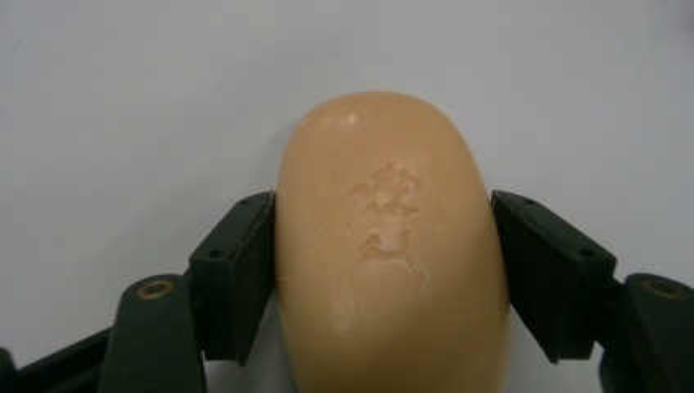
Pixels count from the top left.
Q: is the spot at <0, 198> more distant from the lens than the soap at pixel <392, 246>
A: Yes.
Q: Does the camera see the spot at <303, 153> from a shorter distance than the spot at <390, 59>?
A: Yes.
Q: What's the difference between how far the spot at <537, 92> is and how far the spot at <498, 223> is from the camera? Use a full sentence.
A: With the spot at <498, 223> set to zero depth, the spot at <537, 92> sits at 44 millimeters.
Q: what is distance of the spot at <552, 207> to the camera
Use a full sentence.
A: Seen from the camera, the spot at <552, 207> lies at a depth of 116 millimeters.
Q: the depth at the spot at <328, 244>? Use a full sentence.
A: The distance from the camera to the spot at <328, 244> is 75 millimeters.
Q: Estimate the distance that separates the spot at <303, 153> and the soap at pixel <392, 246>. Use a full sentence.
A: Taking depth into account, the spot at <303, 153> and the soap at pixel <392, 246> are 32 millimeters apart.
